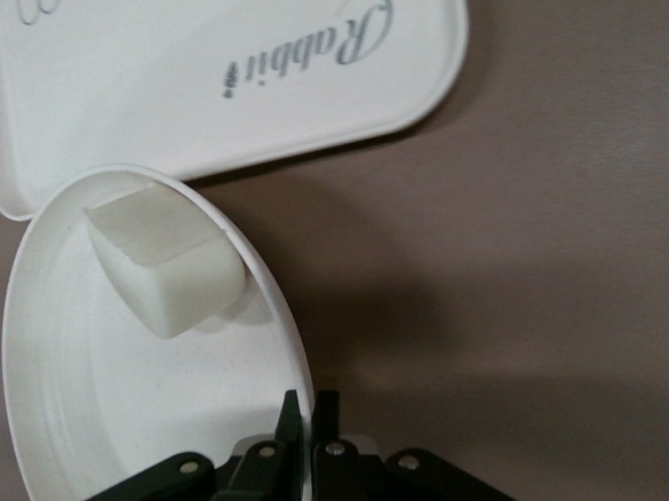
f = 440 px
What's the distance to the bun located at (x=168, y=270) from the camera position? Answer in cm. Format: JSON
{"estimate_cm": 14.6}
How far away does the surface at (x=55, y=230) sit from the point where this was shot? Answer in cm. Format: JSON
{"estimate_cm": 20.4}
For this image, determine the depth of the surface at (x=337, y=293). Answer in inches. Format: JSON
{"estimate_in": 7.7}
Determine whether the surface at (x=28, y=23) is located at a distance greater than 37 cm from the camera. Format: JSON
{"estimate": false}
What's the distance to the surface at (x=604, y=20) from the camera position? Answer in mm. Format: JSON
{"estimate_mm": 148}
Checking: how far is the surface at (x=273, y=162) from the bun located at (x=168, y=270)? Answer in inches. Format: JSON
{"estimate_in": 3.2}
